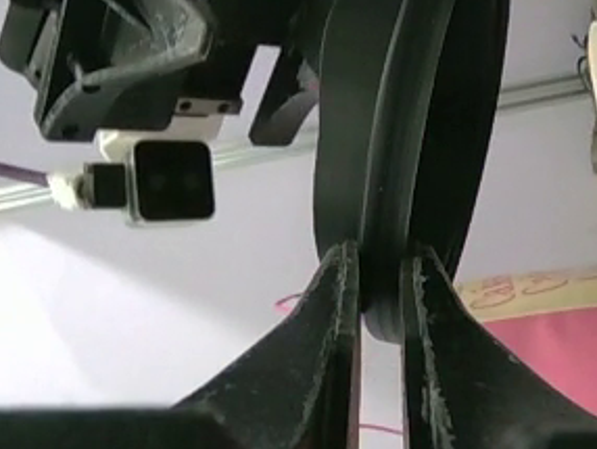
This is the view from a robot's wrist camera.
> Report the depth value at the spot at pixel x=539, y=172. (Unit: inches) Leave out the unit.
38.5
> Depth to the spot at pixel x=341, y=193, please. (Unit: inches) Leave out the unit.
5.7
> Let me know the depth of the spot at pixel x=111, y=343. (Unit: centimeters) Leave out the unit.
99.4
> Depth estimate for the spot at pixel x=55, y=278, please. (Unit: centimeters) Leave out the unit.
106.9
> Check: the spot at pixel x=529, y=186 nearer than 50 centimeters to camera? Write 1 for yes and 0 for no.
0
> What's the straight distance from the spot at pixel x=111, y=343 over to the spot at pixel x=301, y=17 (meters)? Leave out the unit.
0.702
